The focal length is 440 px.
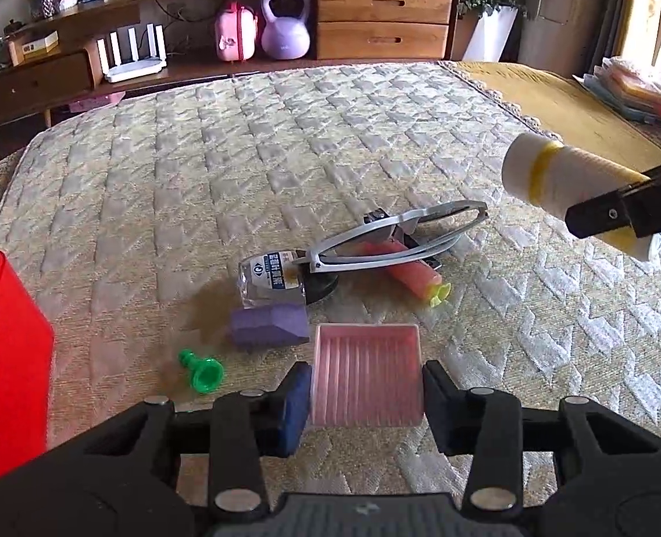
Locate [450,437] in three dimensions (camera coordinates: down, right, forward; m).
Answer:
(0.041, 0.029, 0.097)

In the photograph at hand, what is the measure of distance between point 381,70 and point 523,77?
0.667 feet

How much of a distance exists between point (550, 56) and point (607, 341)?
5.583 ft

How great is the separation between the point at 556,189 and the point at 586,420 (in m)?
0.182

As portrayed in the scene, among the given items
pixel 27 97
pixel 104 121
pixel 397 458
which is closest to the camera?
pixel 397 458

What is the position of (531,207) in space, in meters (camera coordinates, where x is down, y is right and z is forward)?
(-0.045, 0.147, 0.295)

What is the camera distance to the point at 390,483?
0.526 feet

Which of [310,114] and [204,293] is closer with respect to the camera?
[204,293]

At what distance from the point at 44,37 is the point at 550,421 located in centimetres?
181.4

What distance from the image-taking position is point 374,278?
0.243 m

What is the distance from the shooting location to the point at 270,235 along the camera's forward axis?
26.9 centimetres

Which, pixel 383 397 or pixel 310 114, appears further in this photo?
pixel 310 114

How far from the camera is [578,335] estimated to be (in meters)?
0.211

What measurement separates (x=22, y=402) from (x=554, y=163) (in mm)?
302

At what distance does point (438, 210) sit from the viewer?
0.250 meters

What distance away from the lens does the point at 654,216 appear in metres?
0.135

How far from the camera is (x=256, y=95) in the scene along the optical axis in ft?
1.405

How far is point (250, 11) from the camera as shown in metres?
1.336

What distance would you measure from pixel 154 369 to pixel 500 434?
0.564ft

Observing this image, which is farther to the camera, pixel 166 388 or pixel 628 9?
pixel 628 9

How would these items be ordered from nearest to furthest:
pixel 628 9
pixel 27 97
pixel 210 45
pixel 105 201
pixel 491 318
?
pixel 491 318 < pixel 105 201 < pixel 628 9 < pixel 27 97 < pixel 210 45

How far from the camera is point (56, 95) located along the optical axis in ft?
4.282

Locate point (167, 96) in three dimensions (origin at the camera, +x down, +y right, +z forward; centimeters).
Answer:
(-17.7, -17.2, 40.8)
